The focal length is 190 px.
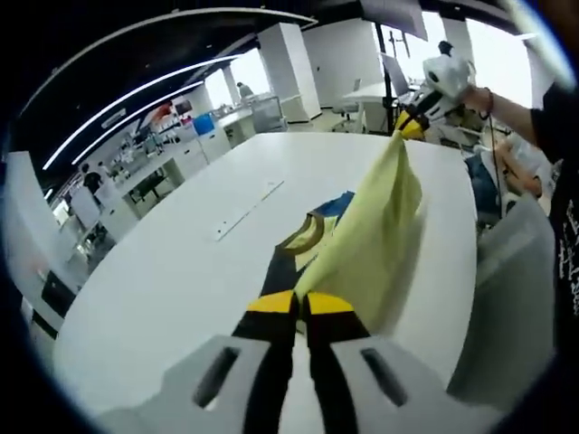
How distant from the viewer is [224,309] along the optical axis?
1.031ft

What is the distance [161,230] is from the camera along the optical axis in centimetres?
59.7

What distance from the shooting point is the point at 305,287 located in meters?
0.12

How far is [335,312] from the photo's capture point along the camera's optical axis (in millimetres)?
86

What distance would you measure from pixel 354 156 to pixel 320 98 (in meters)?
5.15

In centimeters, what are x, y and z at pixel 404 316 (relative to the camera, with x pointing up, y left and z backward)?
(-16.1, -16.7, -23.0)

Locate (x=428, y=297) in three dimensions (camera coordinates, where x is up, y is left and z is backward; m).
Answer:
(-0.140, -0.216, -0.237)

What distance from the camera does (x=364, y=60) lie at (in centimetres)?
342.0

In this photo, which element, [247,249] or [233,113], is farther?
[233,113]

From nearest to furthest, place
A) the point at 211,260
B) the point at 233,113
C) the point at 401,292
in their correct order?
the point at 401,292
the point at 211,260
the point at 233,113

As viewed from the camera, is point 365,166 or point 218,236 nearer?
point 218,236

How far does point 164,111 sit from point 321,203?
22.943 ft

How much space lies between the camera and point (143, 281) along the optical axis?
40.6cm

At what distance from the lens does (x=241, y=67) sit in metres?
4.60

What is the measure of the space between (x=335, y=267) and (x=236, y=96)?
22.748ft

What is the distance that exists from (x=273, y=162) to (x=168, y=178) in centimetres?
254.8

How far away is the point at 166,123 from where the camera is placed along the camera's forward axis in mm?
4567
